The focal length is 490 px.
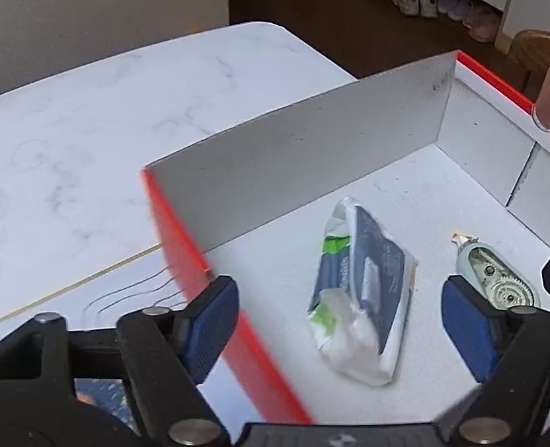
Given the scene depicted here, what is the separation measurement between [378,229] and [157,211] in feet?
0.495

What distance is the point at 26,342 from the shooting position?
91 millimetres

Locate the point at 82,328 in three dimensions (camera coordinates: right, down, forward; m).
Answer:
(-0.146, 0.081, 0.351)

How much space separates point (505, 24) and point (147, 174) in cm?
208.8

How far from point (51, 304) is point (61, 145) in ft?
0.605

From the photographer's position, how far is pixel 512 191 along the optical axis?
397mm

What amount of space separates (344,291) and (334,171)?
138 mm

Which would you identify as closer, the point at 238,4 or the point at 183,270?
the point at 183,270

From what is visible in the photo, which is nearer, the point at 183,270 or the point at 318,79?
the point at 183,270

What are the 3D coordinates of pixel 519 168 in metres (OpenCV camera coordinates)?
(0.204, -0.043, 0.378)

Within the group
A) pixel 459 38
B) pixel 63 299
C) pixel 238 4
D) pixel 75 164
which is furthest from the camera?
pixel 238 4

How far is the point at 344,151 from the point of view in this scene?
400mm

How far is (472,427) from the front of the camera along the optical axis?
0.061m

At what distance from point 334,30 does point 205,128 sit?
1773 mm

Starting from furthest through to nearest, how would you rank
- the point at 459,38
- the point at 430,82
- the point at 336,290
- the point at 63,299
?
the point at 459,38 → the point at 430,82 → the point at 63,299 → the point at 336,290

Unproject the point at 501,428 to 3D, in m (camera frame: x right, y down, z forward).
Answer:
(0.031, 0.030, 0.060)

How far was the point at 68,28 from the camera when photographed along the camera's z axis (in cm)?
115.2

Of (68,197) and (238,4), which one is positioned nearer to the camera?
(68,197)

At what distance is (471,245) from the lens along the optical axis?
36.8cm

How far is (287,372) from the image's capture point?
32.8cm

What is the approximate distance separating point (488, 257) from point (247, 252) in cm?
19.0

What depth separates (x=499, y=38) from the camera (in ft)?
6.381

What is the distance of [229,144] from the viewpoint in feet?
1.072
